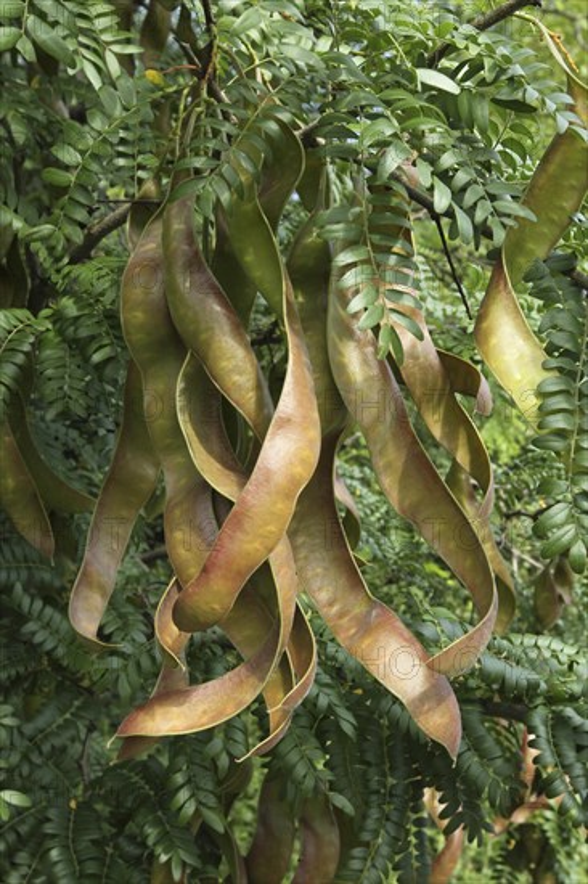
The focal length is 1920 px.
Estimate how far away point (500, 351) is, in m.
0.937
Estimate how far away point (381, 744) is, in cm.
126.5
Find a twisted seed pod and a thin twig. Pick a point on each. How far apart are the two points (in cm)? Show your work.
Twisted seed pod: pixel (190, 516), depth ≈ 93.7 cm
Thin twig: pixel (450, 262), depth ≈ 98.4 cm
Difference across the image ≈ 18.3 cm
Depth difference = 98.4 − 93.7 = 4.7 cm
Straight-line distance = √(difference across the image² + depth difference²) = √(18.3² + 4.7²) = 18.9 cm
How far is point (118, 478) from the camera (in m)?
1.012
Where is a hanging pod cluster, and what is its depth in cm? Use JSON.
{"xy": [278, 468], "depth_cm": 87.0}
